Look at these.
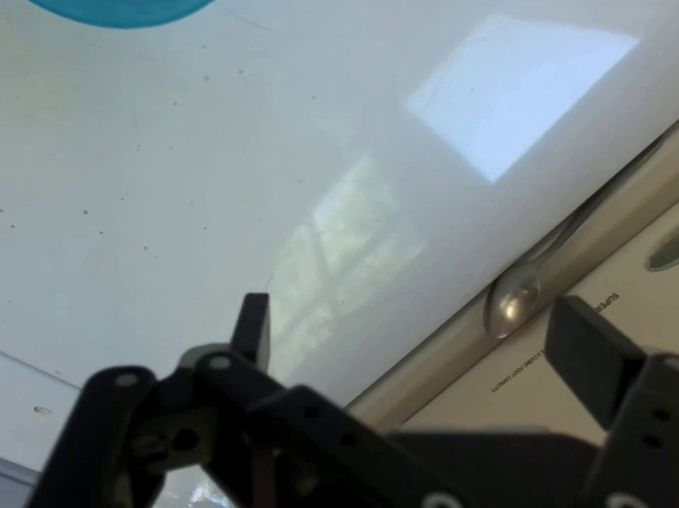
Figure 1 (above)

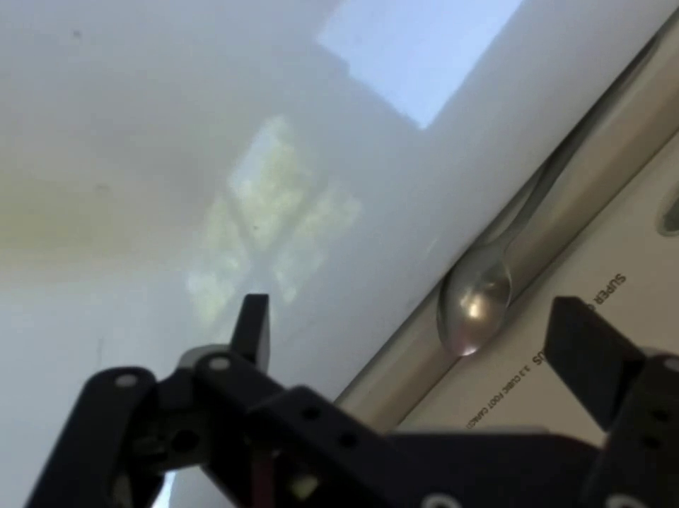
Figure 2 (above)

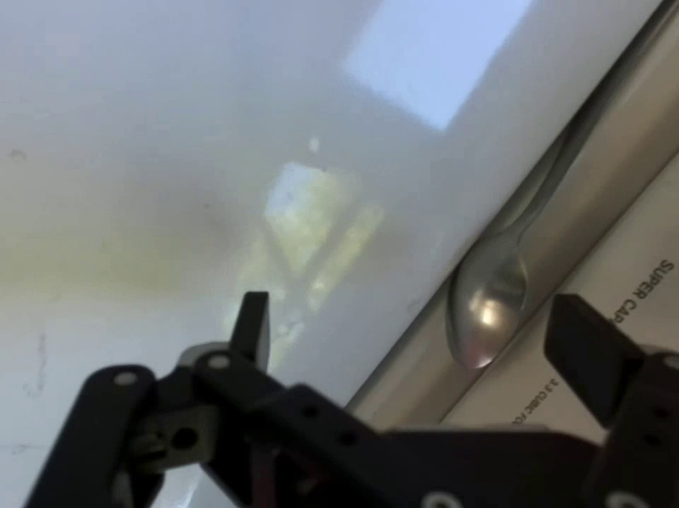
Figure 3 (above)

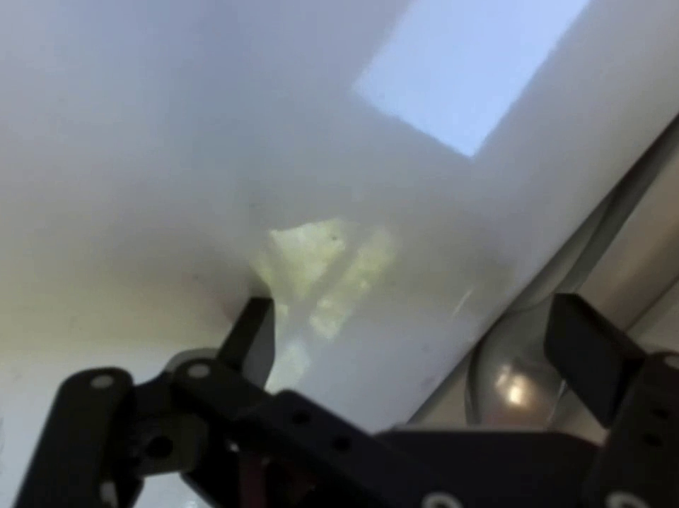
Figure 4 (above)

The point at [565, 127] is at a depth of 0.149m.
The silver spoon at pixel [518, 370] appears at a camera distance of 0.178m.
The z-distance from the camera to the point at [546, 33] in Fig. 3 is 0.168m.
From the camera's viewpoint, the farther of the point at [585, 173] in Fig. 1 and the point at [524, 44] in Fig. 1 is the point at [585, 173] in Fig. 1.
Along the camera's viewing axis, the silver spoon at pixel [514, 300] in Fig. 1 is 0.350m out.
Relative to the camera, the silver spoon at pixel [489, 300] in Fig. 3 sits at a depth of 0.202m.
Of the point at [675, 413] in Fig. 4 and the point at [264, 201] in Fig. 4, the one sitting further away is the point at [264, 201] in Fig. 4.
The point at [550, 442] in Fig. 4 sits 0.095m from the camera.
